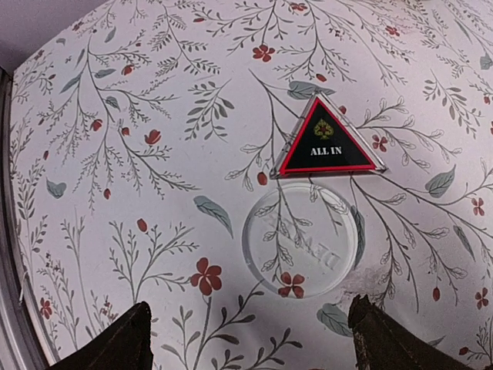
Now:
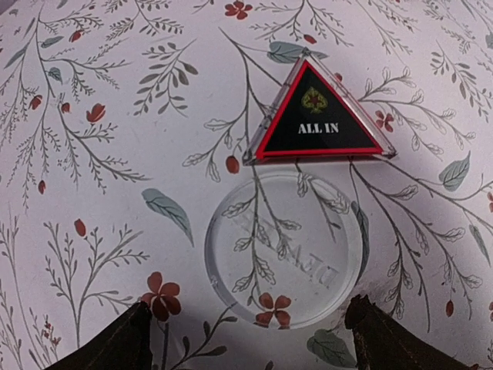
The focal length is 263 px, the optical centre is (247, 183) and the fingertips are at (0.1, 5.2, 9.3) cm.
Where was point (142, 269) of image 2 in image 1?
[192, 256]
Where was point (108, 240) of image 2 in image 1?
[166, 234]
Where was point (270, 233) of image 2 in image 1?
[289, 228]
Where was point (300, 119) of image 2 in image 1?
[312, 144]
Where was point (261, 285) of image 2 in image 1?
[282, 266]
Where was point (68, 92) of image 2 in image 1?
[127, 119]
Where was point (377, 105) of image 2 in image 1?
[374, 130]
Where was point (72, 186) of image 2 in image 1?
[135, 193]
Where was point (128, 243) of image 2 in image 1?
[182, 237]
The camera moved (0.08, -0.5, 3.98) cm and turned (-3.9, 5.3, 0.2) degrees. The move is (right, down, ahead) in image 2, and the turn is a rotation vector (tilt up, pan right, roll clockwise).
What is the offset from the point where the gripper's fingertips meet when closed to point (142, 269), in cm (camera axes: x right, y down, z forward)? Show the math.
Match in image 1: (192, 256)
Lens distortion: too large to triangulate
Estimated depth ≈ 10.1 cm
Right of the camera ≈ -4.5 cm
Down from the camera ≈ 3.6 cm
Offset = (right, down, depth) − fingertips = (-4.5, 3.6, 10.1) − (0.1, 5.2, 9.3) = (-4.6, -1.6, 0.8) cm
Is that point where the fingertips would close? maybe
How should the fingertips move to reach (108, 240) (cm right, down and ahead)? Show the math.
Match in image 1: (166, 234)
Lens distortion: too large to triangulate
Estimated depth ≈ 10.4 cm
Right of the camera ≈ -6.2 cm
Down from the camera ≈ 2.5 cm
Offset = (right, down, depth) − fingertips = (-6.2, 2.5, 10.4) − (0.1, 5.2, 9.3) = (-6.3, -2.7, 1.1) cm
Is that point where the fingertips would close? no
